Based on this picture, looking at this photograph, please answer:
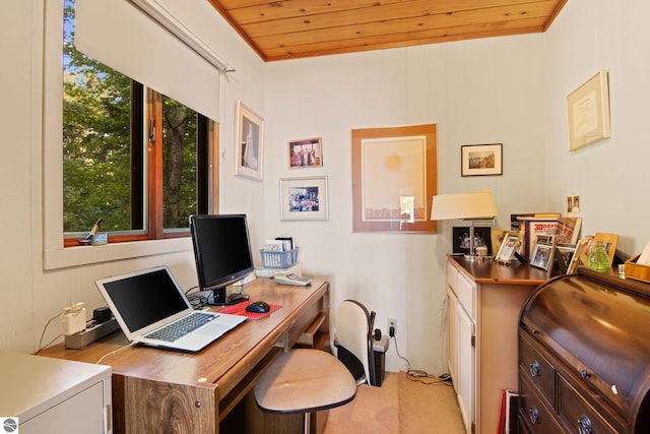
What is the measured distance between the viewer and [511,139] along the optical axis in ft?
7.17

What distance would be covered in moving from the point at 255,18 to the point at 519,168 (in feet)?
7.15

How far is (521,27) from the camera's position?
2.14 metres

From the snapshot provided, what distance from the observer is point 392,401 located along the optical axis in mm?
1978

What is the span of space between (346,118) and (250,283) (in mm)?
1512

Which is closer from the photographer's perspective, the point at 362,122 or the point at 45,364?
the point at 45,364

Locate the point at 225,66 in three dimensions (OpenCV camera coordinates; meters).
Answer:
(-0.66, -1.00, 1.97)

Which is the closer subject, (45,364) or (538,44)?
(45,364)

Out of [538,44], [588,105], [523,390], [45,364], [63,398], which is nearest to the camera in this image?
[63,398]

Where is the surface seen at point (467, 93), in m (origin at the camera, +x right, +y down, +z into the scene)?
(1.09, -0.95, 2.25)

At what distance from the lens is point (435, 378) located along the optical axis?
224 centimetres

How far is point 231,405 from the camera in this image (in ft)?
2.92

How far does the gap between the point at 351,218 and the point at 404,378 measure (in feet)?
4.25

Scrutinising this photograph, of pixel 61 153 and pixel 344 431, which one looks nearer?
pixel 61 153

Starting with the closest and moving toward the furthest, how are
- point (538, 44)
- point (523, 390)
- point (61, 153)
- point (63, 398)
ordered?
point (63, 398)
point (61, 153)
point (523, 390)
point (538, 44)

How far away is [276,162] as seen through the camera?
2.58 m

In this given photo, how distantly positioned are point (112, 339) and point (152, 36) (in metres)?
1.35

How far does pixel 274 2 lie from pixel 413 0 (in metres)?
0.89

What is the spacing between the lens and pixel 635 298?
0.91 metres

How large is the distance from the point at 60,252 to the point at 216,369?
2.38 ft

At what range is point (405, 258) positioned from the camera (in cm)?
233

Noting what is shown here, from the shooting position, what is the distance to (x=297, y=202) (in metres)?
2.53

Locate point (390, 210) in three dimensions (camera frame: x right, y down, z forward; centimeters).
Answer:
(53, -5, 236)
